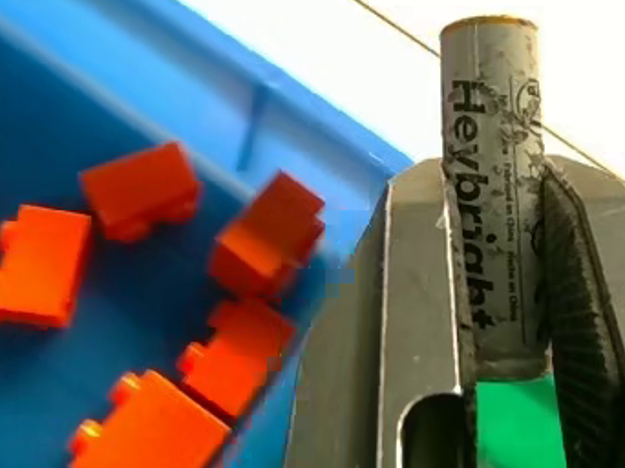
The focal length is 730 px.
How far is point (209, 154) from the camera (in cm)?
22.9
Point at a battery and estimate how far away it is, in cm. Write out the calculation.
Location: (494, 207)
Endpoints: (491, 17), (498, 379)
Size in the image = √((498 − 491)² + (379 − 17)²) = 362 px
True size ≈ 4.5 cm
Depth = focal length × true size / size in the image = 730 × 4.5 / 362 = 9.1 cm
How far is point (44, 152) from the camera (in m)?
0.225
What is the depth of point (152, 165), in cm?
21.8
